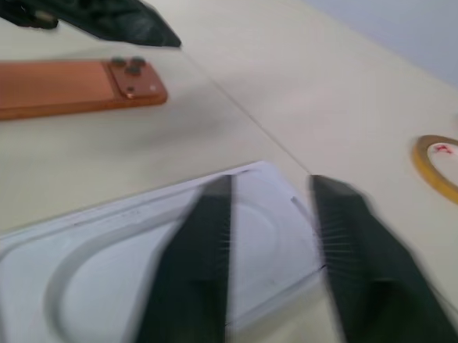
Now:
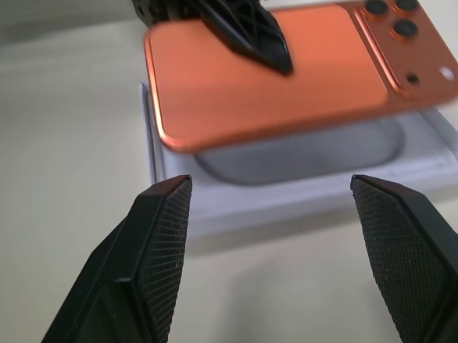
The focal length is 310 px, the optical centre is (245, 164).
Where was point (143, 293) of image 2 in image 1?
on the gripper
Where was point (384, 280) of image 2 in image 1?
on the gripper
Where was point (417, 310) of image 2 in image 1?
on the gripper
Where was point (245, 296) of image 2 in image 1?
out of view
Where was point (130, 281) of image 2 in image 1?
on the gripper
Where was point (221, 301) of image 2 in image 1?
out of view
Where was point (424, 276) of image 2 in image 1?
on the gripper
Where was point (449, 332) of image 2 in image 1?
on the gripper
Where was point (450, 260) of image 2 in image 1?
on the gripper
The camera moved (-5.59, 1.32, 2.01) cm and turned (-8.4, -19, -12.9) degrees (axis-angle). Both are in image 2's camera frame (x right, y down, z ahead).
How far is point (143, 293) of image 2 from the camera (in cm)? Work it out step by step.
In image 1: it moves with the camera, so can't triangulate
Depth ≈ 5.9 cm
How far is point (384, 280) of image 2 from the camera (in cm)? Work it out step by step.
In image 1: it moves with the camera, so can't triangulate
Depth ≈ 7.9 cm
